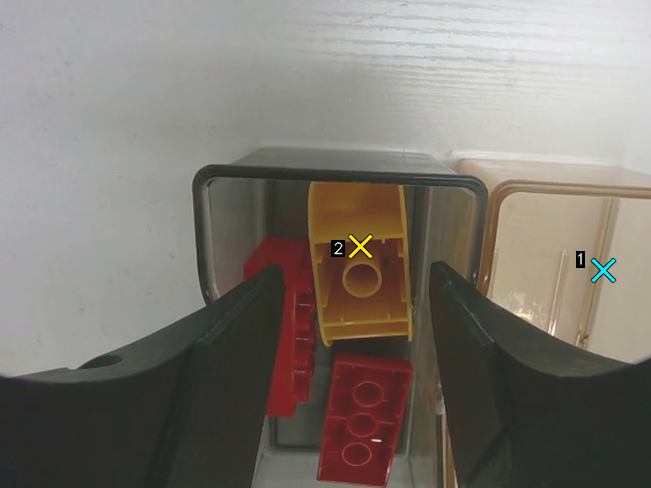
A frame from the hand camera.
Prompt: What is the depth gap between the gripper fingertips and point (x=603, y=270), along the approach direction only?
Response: around 29 millimeters

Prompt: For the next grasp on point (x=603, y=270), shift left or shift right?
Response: right

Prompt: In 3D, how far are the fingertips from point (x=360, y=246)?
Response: around 9 millimeters

